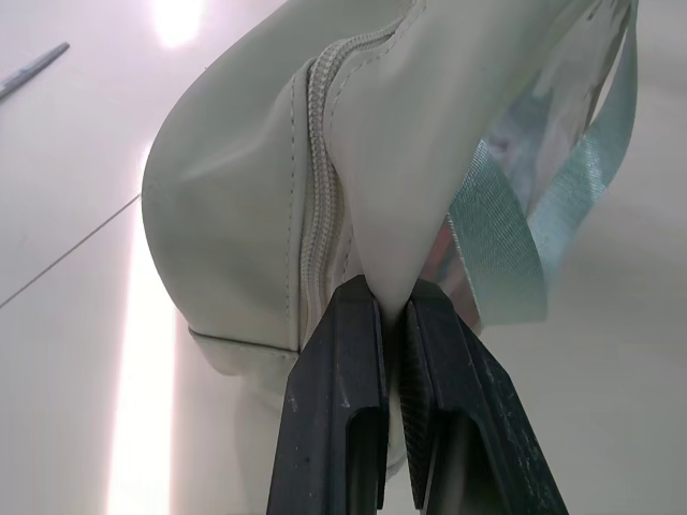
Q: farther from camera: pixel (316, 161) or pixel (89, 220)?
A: pixel (89, 220)
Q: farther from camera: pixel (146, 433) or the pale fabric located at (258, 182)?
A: pixel (146, 433)
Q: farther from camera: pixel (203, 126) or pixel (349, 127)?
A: pixel (203, 126)
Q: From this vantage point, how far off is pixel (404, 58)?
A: 7.7 centimeters
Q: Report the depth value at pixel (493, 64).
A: 7.1 centimeters
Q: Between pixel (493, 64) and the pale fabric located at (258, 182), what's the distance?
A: 5.7 centimeters
